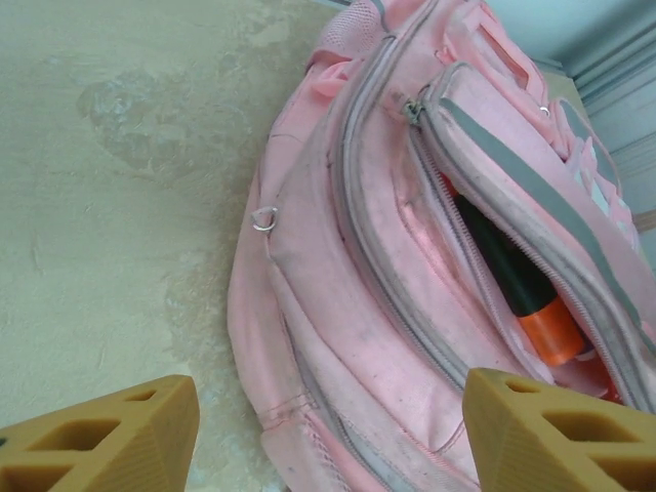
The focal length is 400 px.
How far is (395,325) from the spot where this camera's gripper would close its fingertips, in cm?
9.1

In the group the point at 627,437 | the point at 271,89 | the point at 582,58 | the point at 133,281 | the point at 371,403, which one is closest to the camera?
the point at 627,437

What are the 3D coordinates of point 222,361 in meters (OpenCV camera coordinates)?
(-0.060, 0.070, 0.238)

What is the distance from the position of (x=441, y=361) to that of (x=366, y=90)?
0.464 feet

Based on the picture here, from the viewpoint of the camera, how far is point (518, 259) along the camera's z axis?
206mm

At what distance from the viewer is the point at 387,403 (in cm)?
17.8

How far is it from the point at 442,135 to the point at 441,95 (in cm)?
2.5

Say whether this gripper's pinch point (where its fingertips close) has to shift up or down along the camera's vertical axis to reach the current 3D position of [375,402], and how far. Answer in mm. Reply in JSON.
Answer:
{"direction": "down", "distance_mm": 37}

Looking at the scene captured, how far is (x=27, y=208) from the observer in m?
0.21

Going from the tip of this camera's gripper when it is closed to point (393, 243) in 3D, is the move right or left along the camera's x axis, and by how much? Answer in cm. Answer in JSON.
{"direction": "right", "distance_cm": 3.0}

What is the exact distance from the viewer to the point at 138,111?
26.3cm

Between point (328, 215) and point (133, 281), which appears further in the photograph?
point (133, 281)

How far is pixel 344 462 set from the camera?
0.614ft

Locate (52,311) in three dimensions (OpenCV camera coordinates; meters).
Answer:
(-0.141, 0.035, 0.205)

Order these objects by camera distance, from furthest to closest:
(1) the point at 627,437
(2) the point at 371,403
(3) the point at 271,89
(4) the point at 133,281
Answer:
(3) the point at 271,89 → (4) the point at 133,281 → (2) the point at 371,403 → (1) the point at 627,437

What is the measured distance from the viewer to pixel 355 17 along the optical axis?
0.31 metres

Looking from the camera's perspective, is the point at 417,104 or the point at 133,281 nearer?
the point at 417,104

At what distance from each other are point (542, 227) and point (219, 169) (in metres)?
0.20

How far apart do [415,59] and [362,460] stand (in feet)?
0.75

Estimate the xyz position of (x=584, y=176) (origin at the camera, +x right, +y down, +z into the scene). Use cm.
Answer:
(20.6, -5.3, 31.2)

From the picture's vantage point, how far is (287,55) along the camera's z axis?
0.34 meters

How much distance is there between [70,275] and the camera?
21.4 cm

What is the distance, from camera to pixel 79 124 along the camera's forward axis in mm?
242

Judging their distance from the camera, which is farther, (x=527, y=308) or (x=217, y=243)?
(x=217, y=243)

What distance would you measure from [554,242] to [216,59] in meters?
0.27

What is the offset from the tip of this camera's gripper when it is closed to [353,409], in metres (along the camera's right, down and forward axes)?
(0.012, 0.040, 0.084)

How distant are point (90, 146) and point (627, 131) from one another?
2.369ft
